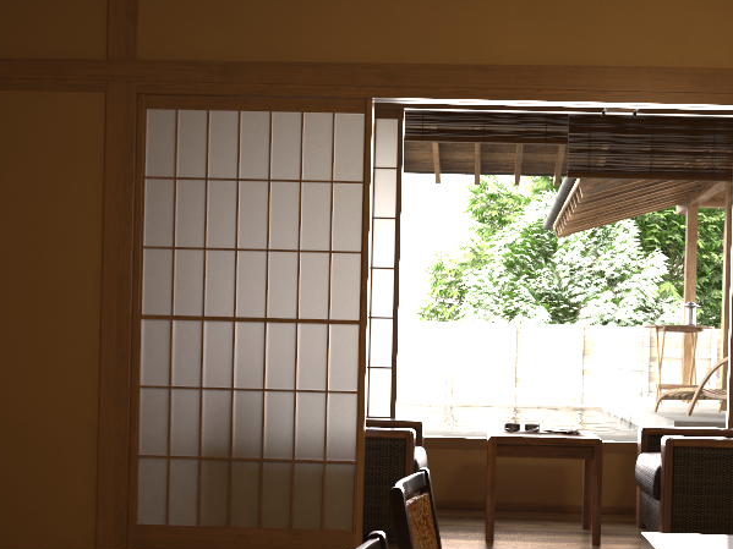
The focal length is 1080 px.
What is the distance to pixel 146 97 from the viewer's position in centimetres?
476

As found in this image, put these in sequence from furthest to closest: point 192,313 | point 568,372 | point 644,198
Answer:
point 568,372, point 644,198, point 192,313

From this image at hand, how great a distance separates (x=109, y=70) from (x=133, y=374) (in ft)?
4.19

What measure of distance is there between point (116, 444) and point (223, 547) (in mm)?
622

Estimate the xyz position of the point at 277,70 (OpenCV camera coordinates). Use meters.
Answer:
(-0.37, -0.85, 4.66)

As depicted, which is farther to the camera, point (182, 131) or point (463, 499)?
point (182, 131)

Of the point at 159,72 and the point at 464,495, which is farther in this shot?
the point at 464,495

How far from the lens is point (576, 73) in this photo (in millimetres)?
4526

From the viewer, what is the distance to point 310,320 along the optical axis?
4.61m

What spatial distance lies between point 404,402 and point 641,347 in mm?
2785

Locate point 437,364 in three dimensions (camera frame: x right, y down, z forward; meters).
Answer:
(0.81, 1.03, 12.25)

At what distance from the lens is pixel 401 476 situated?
4.84 meters

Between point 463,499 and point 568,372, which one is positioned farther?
point 568,372

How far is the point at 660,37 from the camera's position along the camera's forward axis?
452cm

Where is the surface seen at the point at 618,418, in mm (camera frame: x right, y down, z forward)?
(2262, 1291, 9534)

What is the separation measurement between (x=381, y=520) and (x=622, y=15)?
2418 millimetres

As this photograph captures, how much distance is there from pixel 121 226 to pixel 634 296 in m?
13.2

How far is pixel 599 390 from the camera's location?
12031mm

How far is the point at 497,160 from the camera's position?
7824 millimetres

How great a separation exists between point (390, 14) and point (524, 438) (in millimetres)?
1981

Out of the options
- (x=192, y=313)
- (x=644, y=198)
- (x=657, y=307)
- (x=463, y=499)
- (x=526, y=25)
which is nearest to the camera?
(x=526, y=25)

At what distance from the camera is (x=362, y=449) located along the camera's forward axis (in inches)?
179

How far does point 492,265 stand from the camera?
18.7m
